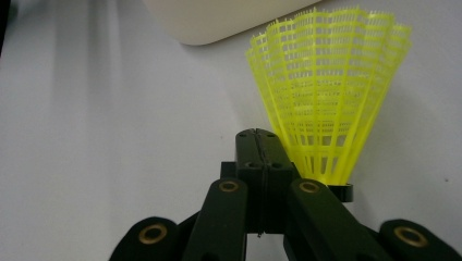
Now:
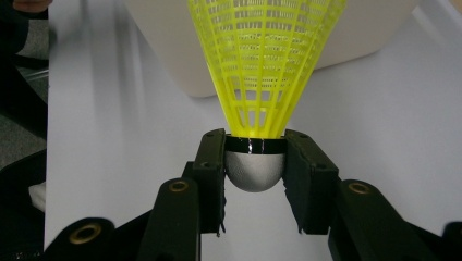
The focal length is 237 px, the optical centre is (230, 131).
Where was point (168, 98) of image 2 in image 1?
[155, 57]
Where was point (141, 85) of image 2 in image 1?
[117, 47]
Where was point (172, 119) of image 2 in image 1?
[161, 84]
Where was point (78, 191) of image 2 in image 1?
[11, 214]
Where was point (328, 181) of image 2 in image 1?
on the gripper
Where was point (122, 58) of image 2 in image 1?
[94, 19]
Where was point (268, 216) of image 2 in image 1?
hidden
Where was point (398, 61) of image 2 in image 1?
out of view
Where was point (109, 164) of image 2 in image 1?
[63, 165]
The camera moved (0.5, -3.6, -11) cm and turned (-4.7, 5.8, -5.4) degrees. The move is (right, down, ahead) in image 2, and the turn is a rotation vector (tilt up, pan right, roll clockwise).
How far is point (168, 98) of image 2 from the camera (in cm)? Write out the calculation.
Match in image 1: (155, 57)
Lens distortion: small
Corrected for the turn = (155, 57) rotated by (4.7, -5.8, 5.4) degrees = (134, 23)
Parallax in y = 23 - 98 = -75 px
Pixels from centre = 23 - 131 = -108 px
Depth = (focal length * move down - pixels from centre * move ahead) / parallax = (237 * (-3.6) - (-108) * (-11)) / (-75) = (-853.2 - 1188) / (-75) = -2041.2 / (-75) = 27.2 cm
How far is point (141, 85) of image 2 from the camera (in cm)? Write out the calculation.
Match in image 1: (117, 47)
Lens distortion: small
Corrected for the turn = (117, 47) rotated by (4.7, -5.8, 5.4) degrees = (91, 6)
Parallax in y = 6 - 85 = -79 px
Pixels from centre = 6 - 131 = -125 px
Depth = (focal length * move down - pixels from centre * move ahead) / parallax = (237 * (-3.6) - (-125) * (-11)) / (-79) = (-853.2 - 1375) / (-79) = -2228.2 / (-79) = 28.2 cm
